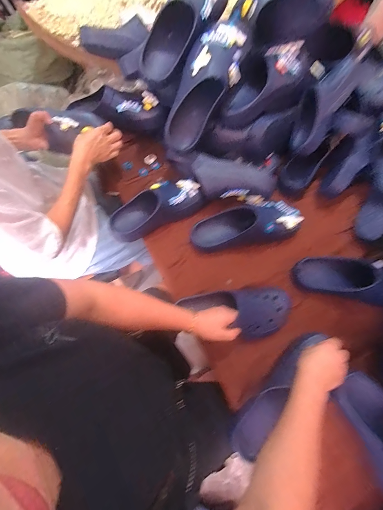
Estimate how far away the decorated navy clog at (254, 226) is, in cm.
67.3
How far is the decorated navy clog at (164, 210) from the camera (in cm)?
68.1
